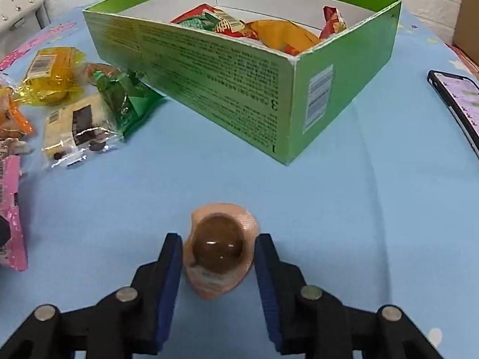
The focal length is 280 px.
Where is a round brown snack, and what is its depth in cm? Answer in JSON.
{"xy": [218, 249], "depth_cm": 12.1}
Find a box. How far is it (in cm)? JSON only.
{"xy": [277, 100], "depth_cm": 13.0}
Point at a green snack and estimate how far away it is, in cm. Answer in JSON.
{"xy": [128, 98], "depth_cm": 18.7}
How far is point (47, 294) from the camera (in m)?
0.121
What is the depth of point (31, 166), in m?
0.189
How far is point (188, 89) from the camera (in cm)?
18.9
